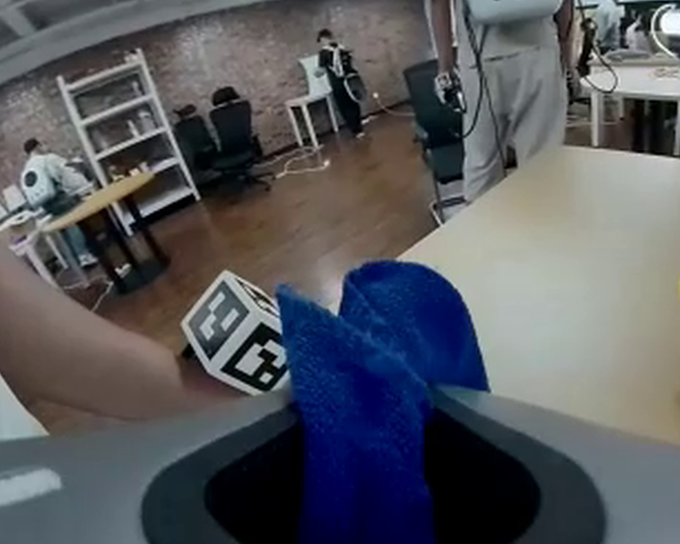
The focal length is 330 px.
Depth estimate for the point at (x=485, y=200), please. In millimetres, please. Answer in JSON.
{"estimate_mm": 607}
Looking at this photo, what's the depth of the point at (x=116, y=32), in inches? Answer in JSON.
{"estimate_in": 118.3}
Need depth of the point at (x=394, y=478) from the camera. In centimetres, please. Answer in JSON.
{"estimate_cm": 8.6}
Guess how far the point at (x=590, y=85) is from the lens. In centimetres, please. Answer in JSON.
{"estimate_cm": 123.9}
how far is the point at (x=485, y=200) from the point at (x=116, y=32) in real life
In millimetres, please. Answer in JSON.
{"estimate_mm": 4611}
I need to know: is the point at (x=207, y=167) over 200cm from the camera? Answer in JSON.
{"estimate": true}
